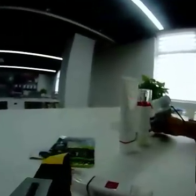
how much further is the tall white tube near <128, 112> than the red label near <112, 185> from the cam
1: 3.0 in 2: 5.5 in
2
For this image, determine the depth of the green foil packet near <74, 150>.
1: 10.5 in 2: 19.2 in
1
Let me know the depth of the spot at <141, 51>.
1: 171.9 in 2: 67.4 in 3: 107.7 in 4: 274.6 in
3
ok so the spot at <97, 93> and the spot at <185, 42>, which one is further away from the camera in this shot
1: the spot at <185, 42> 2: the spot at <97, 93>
2
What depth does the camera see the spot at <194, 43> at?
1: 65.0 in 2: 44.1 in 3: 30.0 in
1
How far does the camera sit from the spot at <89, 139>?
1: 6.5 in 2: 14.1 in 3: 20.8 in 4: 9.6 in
2
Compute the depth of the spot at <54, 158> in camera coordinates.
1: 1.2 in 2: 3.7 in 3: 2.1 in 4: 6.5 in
2
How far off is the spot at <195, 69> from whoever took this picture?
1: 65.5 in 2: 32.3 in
1
